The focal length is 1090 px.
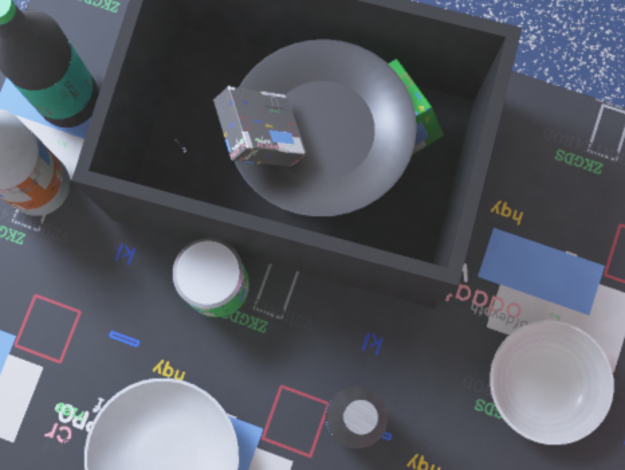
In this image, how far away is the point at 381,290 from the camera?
1204 millimetres

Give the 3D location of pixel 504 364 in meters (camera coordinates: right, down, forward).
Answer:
(0.211, 0.141, 1.209)

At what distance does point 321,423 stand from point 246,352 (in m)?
0.11

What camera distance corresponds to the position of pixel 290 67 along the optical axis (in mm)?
1121

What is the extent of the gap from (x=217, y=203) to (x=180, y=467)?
0.30 meters

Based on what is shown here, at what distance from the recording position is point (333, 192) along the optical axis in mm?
1085

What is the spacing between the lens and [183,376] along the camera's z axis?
1.22m

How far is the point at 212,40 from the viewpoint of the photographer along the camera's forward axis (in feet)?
4.21

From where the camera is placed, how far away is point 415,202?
125.0 cm

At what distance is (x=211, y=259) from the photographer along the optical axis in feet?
3.71

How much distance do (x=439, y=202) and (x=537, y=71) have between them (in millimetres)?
858

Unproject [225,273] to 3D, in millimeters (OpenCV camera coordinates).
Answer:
(-90, 40, 1129)

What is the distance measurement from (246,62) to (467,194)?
0.37 meters

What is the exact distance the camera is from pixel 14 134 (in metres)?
1.05

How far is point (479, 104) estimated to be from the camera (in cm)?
117.0

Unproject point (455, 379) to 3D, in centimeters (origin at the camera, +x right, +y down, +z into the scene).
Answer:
(15.8, 15.9, 122.0)
